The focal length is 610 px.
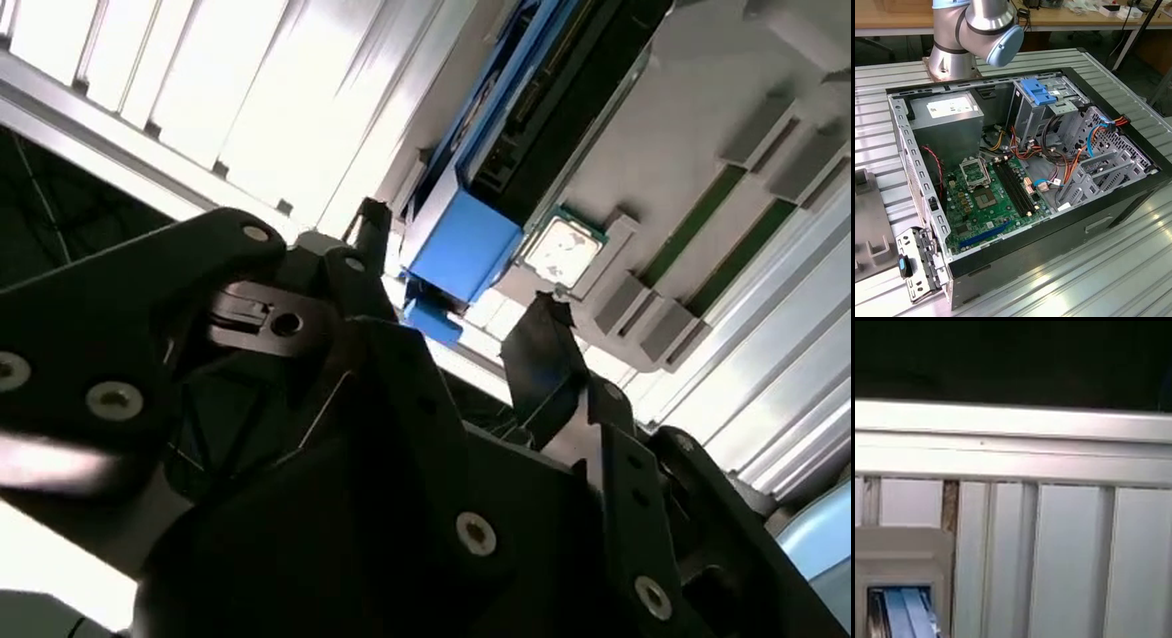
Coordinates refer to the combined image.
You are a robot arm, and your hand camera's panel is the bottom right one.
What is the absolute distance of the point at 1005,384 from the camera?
1.15 m

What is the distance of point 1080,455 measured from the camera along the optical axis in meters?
0.32

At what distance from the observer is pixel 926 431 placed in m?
0.30

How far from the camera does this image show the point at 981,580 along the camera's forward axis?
314mm

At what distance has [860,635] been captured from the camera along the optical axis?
0.904 feet

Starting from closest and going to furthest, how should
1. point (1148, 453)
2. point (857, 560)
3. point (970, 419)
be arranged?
point (857, 560)
point (970, 419)
point (1148, 453)

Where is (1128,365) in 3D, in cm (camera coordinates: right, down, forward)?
(20.7, -21.2, 120.8)

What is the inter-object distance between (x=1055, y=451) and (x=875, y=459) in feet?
0.30

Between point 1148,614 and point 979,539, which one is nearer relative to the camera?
point 979,539

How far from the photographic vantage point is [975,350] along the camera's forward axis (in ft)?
3.72

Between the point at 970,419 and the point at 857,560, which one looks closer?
the point at 857,560

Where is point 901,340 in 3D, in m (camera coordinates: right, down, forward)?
(-0.204, -0.255, 1.098)

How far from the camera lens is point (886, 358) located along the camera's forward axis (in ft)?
3.59

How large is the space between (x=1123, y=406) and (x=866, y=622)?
1006mm

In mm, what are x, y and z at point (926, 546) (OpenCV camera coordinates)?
(-43, 33, 298)

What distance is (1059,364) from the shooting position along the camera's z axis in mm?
1175

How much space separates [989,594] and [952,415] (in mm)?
94

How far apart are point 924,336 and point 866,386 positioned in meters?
0.14

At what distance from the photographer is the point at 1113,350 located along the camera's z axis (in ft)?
3.93

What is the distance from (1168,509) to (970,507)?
0.10m

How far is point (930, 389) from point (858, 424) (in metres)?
0.84

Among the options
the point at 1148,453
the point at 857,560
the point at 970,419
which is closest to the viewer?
the point at 857,560
